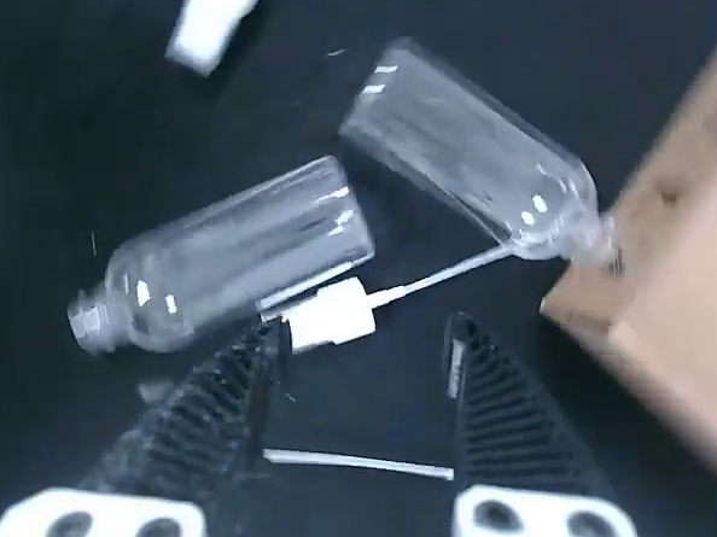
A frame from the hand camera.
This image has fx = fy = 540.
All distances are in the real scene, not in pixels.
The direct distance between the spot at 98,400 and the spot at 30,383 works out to 2.7 cm.
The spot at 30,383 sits 21.6 cm from the camera.
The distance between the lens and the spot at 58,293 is 21.4 cm.
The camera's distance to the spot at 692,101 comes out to 22.7 cm.
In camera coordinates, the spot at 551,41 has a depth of 22.4 cm.
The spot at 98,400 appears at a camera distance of 21.9 cm.
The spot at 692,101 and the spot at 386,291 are 14.9 cm apart.
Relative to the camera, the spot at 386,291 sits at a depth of 22.6 cm.
